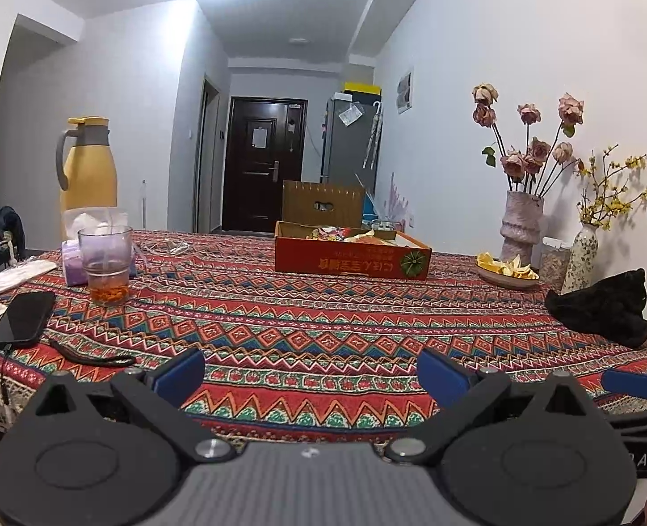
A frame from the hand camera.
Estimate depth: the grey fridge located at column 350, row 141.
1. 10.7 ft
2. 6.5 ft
1

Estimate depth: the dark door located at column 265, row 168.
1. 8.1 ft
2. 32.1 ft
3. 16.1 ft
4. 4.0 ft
3

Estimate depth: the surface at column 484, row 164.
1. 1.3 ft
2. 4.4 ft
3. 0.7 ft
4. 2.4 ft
2

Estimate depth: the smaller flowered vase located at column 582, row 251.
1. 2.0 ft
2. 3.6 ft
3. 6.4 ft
1

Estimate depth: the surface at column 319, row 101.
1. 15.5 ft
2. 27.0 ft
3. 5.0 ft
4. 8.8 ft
1

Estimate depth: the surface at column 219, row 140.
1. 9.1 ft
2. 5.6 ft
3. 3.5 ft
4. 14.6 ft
4

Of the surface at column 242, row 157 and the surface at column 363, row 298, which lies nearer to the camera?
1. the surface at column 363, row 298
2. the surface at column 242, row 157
1

